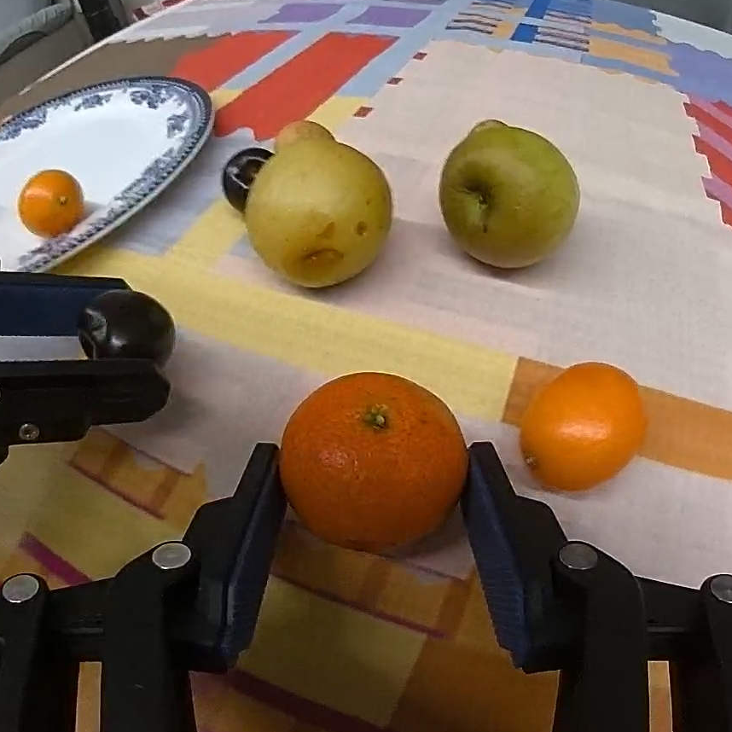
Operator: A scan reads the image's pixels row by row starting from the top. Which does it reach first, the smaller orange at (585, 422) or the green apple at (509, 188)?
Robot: the green apple
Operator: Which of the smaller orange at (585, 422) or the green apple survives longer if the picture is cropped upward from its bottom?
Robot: the green apple
